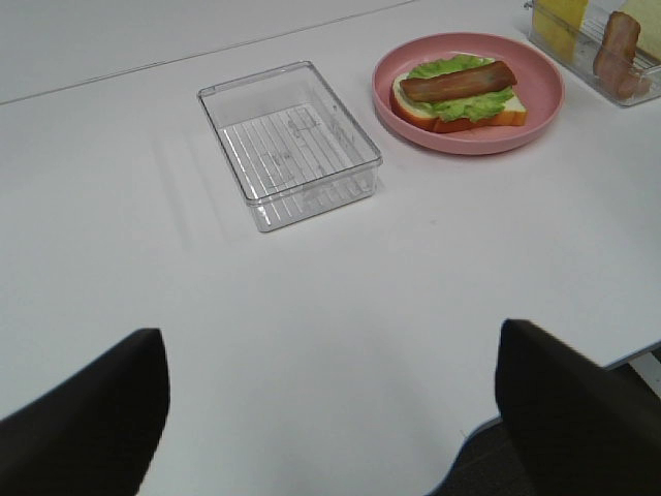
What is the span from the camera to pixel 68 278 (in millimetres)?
450

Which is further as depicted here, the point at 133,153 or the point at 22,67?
the point at 22,67

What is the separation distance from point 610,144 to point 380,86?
0.835ft

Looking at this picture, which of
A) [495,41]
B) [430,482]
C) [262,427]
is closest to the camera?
[430,482]

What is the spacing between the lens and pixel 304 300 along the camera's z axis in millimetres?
425

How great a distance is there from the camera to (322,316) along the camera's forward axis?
1.356 ft

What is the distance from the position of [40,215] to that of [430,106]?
0.410 metres

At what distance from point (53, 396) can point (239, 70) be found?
0.624 metres

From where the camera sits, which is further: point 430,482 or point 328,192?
point 328,192

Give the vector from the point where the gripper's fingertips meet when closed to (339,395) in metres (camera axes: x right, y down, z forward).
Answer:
(0.008, 0.091, 0.248)

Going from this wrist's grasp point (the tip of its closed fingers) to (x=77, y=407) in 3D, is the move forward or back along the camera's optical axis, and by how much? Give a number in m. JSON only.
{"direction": "back", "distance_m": 0.038}

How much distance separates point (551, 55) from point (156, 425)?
2.223 feet

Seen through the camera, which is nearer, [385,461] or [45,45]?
[385,461]

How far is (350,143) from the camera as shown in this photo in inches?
20.79

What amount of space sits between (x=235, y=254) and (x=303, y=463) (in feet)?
0.626

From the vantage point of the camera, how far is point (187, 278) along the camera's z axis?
445 mm

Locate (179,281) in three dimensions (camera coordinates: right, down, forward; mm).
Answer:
(-130, 49, 443)

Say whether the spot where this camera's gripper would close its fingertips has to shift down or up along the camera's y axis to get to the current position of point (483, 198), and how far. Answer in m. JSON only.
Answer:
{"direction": "up", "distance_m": 0.057}

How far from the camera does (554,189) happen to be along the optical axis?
19.57 inches

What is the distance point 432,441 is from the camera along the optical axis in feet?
1.131

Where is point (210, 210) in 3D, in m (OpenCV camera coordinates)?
(-0.116, -0.015, 0.499)

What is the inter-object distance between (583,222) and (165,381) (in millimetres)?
442

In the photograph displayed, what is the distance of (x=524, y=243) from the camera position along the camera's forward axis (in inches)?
17.87

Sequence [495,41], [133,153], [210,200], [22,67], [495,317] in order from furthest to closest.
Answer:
[22,67] > [495,41] > [133,153] > [210,200] > [495,317]

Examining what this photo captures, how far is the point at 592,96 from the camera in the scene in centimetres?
59.3

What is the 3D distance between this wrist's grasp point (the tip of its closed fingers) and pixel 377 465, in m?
0.252

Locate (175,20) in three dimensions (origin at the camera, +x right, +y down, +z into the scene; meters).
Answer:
(-0.227, -0.303, 0.759)
